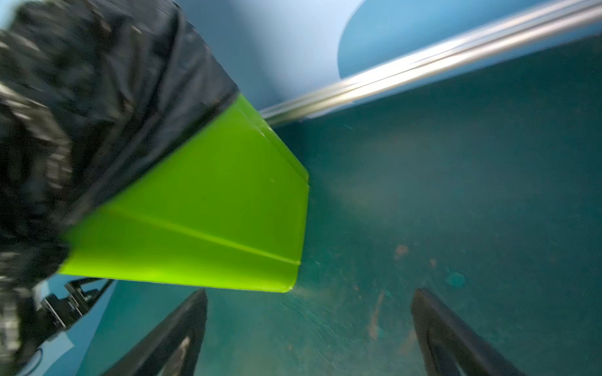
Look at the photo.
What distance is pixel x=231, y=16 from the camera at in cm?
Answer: 36.0 centimeters
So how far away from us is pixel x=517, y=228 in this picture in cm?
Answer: 26.6 centimeters
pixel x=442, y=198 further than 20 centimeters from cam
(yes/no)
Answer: yes
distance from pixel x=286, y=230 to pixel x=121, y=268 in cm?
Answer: 22.4 centimeters
